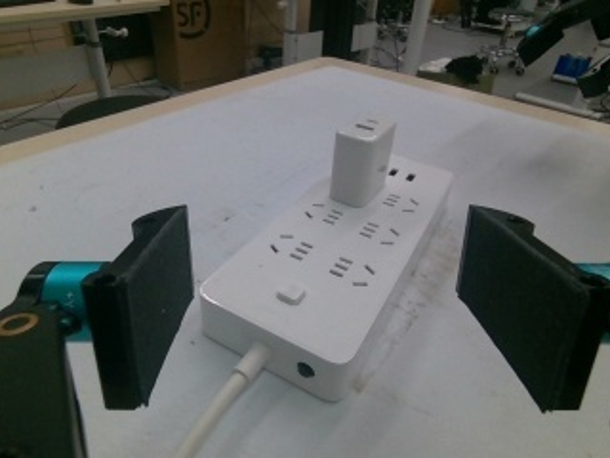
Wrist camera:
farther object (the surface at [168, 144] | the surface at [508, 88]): the surface at [508, 88]
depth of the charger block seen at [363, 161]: 10 inches
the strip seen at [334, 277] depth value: 9 inches
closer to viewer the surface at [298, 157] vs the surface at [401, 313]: the surface at [401, 313]
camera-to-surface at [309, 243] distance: 10 inches
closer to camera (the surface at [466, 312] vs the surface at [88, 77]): the surface at [466, 312]
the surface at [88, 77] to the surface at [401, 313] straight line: 76 inches
